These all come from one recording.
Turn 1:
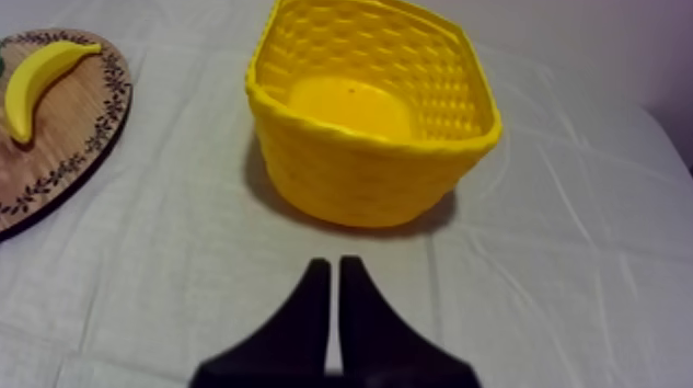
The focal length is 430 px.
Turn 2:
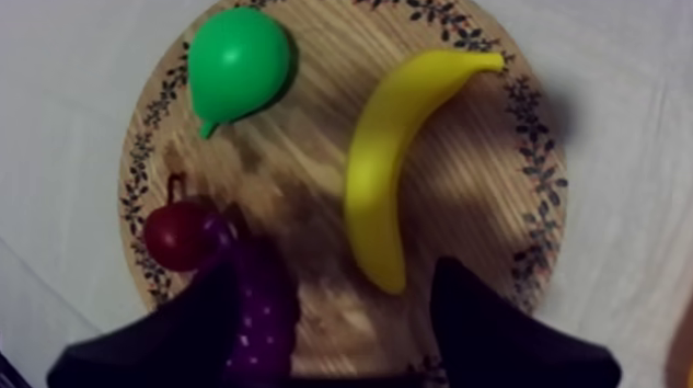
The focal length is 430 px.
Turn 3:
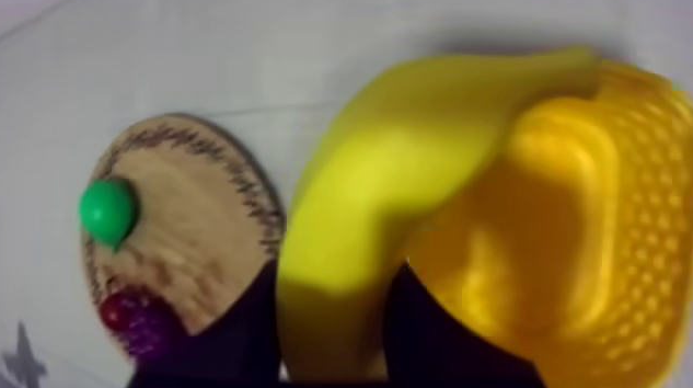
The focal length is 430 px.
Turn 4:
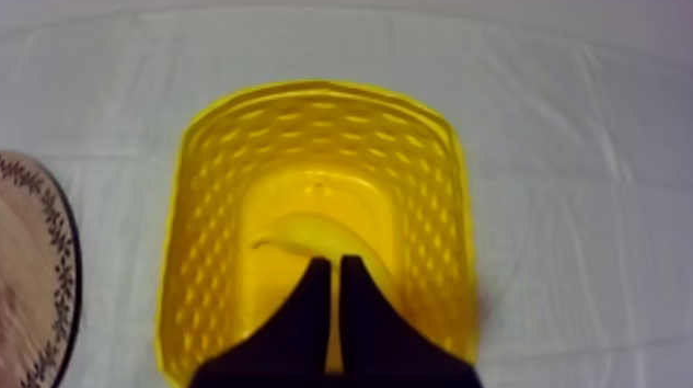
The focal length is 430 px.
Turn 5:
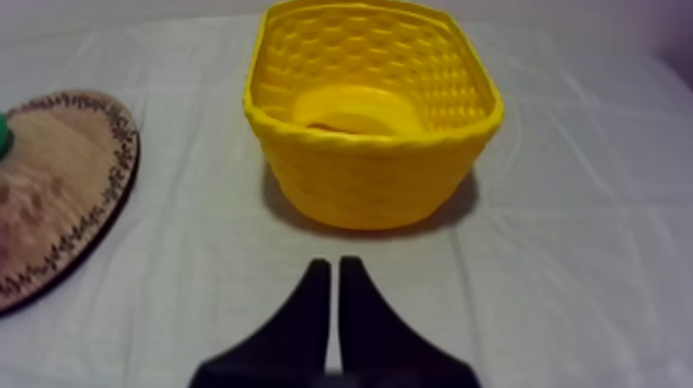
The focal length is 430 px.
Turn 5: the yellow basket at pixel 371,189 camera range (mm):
275
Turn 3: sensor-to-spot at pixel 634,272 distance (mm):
244
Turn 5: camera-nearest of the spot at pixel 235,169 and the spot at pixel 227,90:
spot at pixel 235,169
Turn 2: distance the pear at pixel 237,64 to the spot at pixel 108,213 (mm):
181
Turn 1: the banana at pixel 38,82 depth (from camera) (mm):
320
